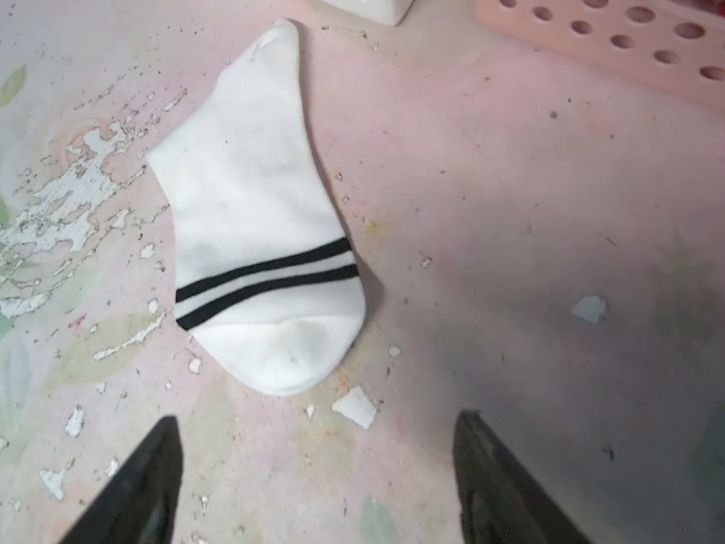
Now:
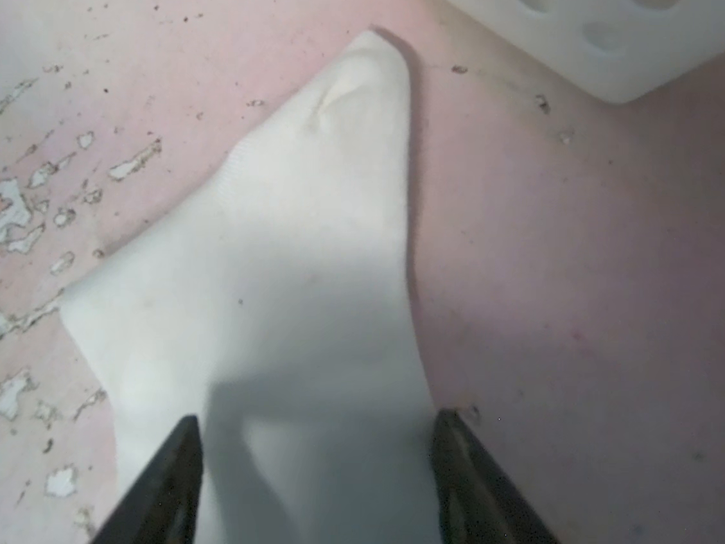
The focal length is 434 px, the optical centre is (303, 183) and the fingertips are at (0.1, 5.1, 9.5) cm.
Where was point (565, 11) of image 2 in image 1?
out of view
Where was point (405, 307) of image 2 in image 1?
[303, 133]
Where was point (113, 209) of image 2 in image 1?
[165, 124]
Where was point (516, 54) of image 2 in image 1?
[351, 15]
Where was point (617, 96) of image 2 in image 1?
[388, 20]
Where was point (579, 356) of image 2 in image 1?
[386, 140]
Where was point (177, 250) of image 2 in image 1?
[197, 123]
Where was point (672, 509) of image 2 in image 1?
[432, 197]
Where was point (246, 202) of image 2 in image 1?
[227, 97]
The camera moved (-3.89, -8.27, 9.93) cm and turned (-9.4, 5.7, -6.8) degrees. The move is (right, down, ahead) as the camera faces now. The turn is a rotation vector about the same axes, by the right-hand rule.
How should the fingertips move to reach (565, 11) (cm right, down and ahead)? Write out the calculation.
Match in image 1: out of view, so can't triangulate
Depth ≈ 8.3 cm
Right of the camera ≈ 5.0 cm
Down from the camera ≈ -3.1 cm
Offset = (right, down, depth) - fingertips = (5.0, -3.1, 8.3) - (0.1, 5.1, 9.5) = (4.9, -8.2, -1.2) cm
Between the fingers? no
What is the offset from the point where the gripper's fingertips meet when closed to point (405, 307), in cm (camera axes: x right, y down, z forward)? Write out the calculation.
Match in image 1: (303, 133)
Lens distortion: small
Without the rotation = (303, 133) rotated by (9.4, -5.7, 6.8) degrees = (269, 56)
Disparity in y = 56 - 307 = -251 px
Pixels from centre = 56 - 183 = -127 px
Depth = (focal length × move down - pixels from centre × move ahead) / disparity = (434 × (-8.27) - (-127) × 9.93) / (-251) = (-3589.18 - (-1261.11)) / (-251) = -2328.07 / (-251) = 9.3 cm
Right of the camera ≈ 2.2 cm
Down from the camera ≈ 2.5 cm
Offset = (right, down, depth) - fingertips = (2.2, 2.5, 9.3) - (0.1, 5.1, 9.5) = (2.1, -2.6, -0.2) cm
Between the fingers? no
